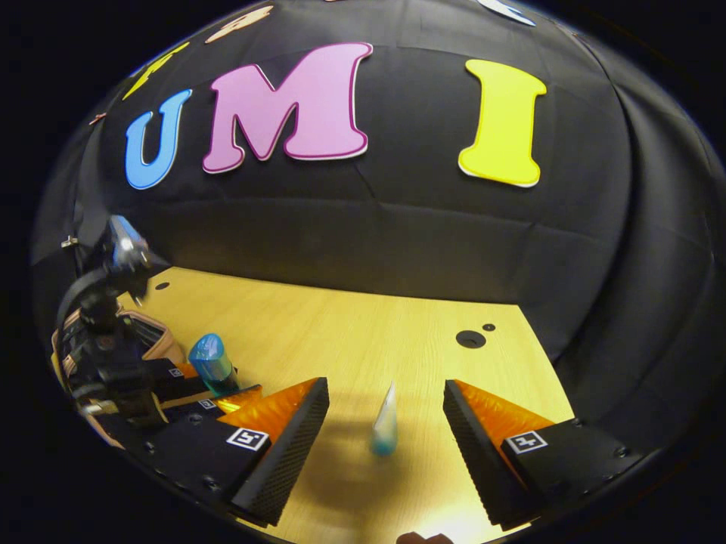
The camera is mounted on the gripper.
How far is point (410, 355) from where the picture was taken (millimetres)? Leave out the unit. 355
Determine the distance from point (410, 355) to point (361, 131). Use millimetres. Leave out the unit. 425
What distance separates point (442, 361) from the camera (millimetres)? Leave out the unit. 337
